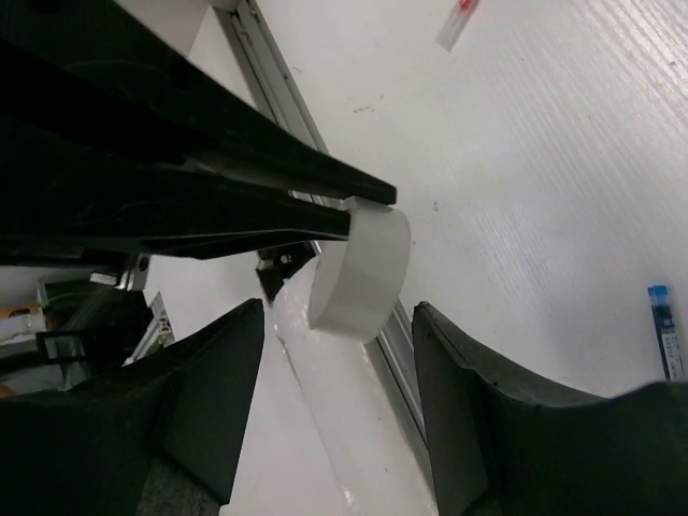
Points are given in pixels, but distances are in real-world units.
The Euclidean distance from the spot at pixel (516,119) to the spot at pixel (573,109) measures 3.9 cm.
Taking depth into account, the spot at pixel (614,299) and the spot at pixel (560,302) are 3.4 cm apart.
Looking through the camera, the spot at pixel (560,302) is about 29.5 cm away.
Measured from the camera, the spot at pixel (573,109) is 27.5 cm away.
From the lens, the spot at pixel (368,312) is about 13.0 cm away.
